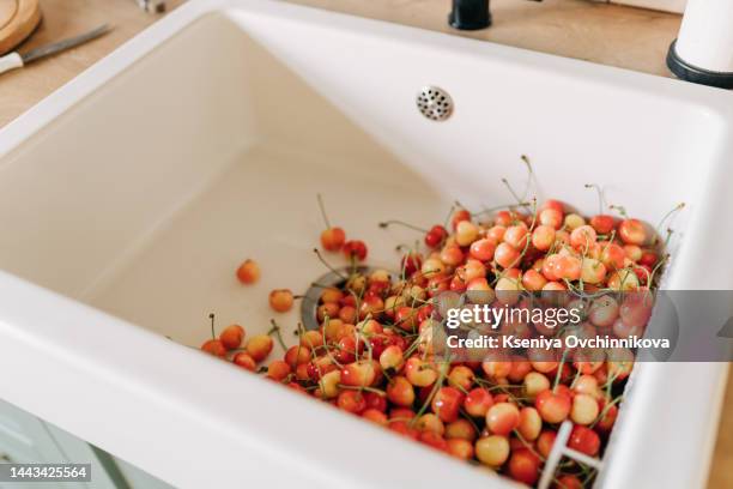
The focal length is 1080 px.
nearer the camera? the metal drain strainer at (319, 289) or the cherry stem at (432, 391)
the cherry stem

I wonder if the spot at (289, 193) is further away from the camera than the spot at (416, 390).
yes

How far is the spot at (19, 248) from me, looking through this camera (cm)?
89.2 cm

Find the distance between the spot at (478, 110) and the camera. I need it in cm.
96.8 cm

If you stretched a string from the metal drain strainer at (319, 289) straight to the cherry stem at (432, 391), how long would it be (cm)?
23.6 cm

